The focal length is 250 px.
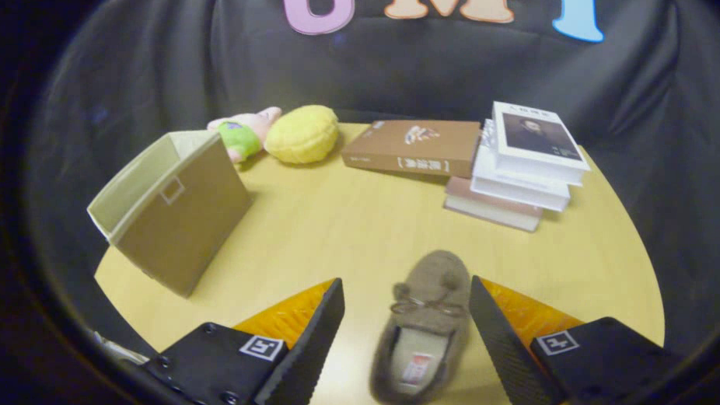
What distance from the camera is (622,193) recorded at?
494 mm

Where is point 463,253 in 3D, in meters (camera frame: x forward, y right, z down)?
(0.347, 0.149, 0.088)

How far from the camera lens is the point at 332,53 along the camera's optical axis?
680mm

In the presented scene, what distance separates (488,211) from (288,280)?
1.092 feet

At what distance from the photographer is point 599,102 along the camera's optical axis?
43.7 cm

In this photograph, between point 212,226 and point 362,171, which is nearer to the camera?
point 212,226

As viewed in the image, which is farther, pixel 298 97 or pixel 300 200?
pixel 298 97

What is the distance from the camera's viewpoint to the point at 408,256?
14.15 inches

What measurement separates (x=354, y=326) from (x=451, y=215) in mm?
251

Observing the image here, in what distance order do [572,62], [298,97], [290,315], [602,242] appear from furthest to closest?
[298,97], [572,62], [602,242], [290,315]

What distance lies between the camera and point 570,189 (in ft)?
1.27

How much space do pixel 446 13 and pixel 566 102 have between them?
461 millimetres

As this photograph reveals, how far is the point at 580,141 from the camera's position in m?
0.56

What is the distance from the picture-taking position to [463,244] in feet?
1.18

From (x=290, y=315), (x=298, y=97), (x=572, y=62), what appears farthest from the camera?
(x=298, y=97)

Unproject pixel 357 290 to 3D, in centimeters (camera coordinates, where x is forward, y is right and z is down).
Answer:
(33.5, -0.8, 13.9)

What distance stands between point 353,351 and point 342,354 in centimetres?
1.5

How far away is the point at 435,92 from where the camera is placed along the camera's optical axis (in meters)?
0.67

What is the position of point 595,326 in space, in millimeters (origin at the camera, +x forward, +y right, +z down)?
(54, 86, 60)

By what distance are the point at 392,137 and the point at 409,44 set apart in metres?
0.36

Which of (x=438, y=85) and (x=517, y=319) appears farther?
(x=438, y=85)

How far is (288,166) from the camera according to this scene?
57.7 cm

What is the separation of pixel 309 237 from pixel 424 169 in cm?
24.5
